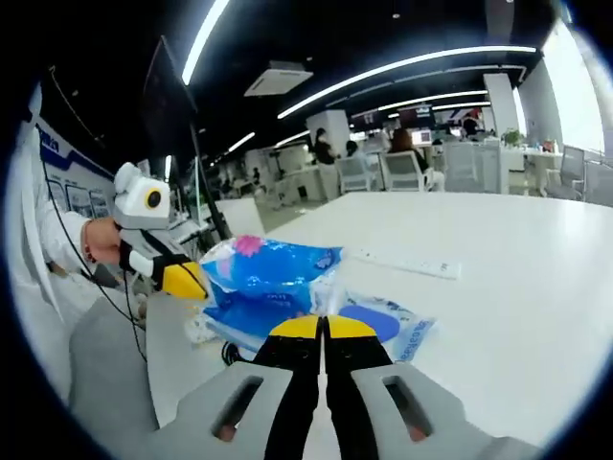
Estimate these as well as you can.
What's the camera depth reading for point x=305, y=174?
[A] 10.98 m
[B] 7.04 m
[C] 4.51 m
C
depth of point x=299, y=173
[A] 6.74 m
[B] 4.66 m
[C] 3.22 m
[D] 2.23 m
B
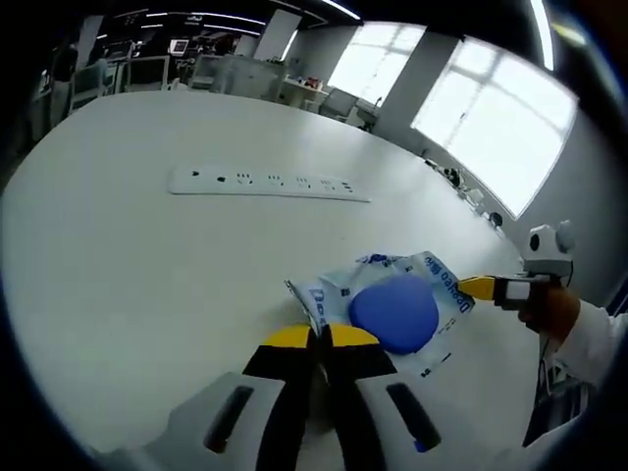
What's the camera depth reading for point x=450, y=151?
[A] 3.04 m
[B] 1.92 m
B
depth of point x=472, y=148
[A] 1.18 m
[B] 1.69 m
B
